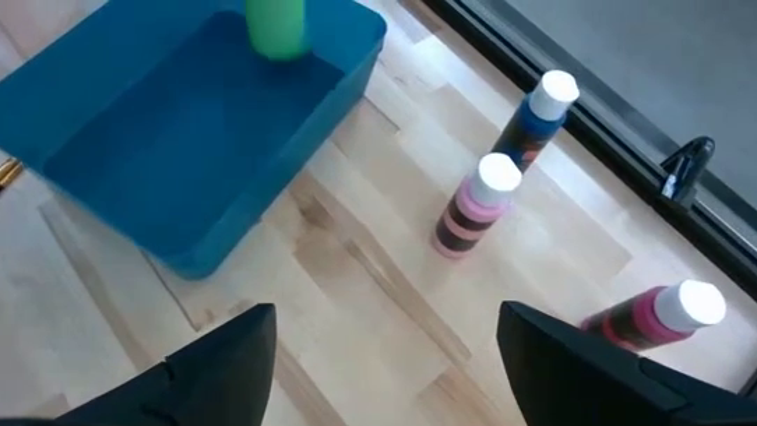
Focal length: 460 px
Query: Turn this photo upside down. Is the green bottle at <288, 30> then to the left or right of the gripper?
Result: right
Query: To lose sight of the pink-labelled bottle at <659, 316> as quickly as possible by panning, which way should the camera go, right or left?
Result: left
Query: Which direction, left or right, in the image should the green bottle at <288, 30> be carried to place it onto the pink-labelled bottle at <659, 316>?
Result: right
